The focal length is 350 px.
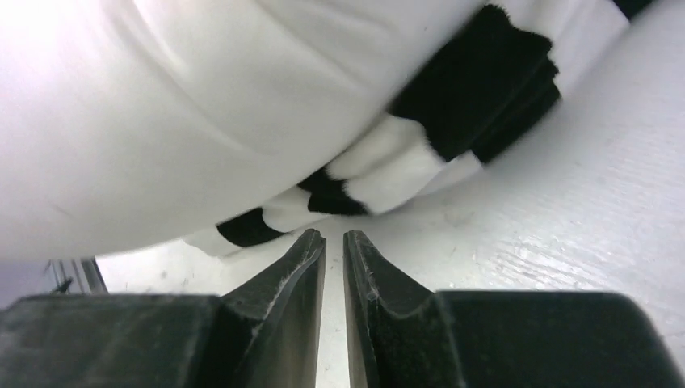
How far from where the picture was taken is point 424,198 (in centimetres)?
24.7

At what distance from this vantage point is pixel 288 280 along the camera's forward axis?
88mm

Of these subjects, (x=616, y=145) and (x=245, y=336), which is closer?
(x=245, y=336)

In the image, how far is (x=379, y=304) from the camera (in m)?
0.069

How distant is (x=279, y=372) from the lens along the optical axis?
0.060 m

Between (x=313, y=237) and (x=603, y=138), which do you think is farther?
(x=603, y=138)

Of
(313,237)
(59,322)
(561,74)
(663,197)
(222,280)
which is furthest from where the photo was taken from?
(222,280)

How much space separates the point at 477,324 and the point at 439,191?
217mm

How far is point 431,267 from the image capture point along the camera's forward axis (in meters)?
0.226

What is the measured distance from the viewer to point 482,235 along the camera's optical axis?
215 mm

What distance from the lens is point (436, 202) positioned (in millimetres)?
240

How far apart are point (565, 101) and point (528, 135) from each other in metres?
0.028

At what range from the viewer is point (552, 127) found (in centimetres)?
21.1

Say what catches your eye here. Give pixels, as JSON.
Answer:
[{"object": "pillowcase", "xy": [380, 174]}]

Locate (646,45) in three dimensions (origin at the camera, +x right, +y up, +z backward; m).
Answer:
(0.173, 0.084, -0.196)

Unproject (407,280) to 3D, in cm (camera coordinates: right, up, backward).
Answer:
(1.7, -2.2, -8.9)

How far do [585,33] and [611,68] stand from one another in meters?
0.026

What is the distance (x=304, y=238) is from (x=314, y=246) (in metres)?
0.011
